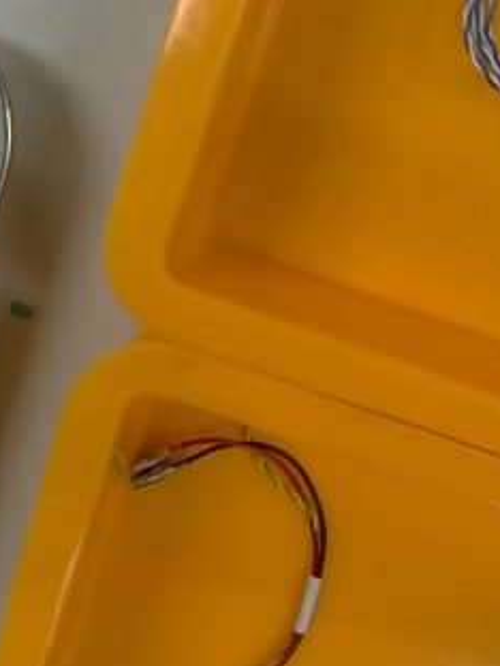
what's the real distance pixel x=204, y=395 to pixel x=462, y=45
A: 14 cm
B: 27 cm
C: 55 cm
A
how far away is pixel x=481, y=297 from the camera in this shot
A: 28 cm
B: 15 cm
A
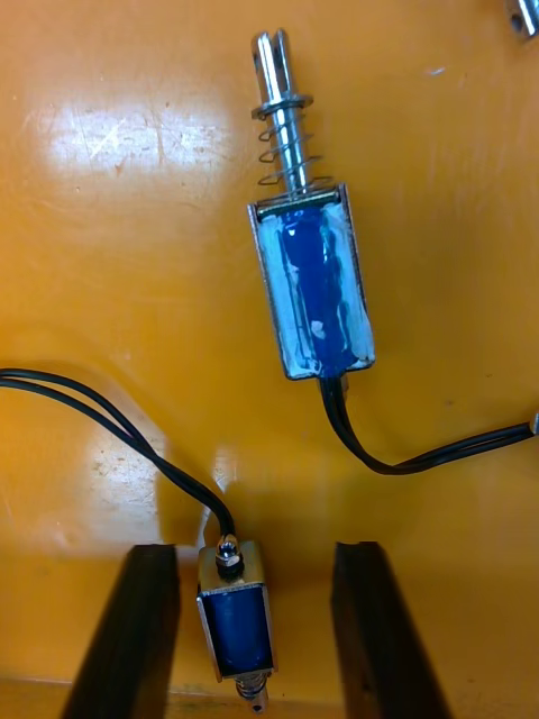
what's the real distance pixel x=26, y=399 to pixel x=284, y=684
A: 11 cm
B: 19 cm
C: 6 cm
A
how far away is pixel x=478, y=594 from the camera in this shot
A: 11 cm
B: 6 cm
A
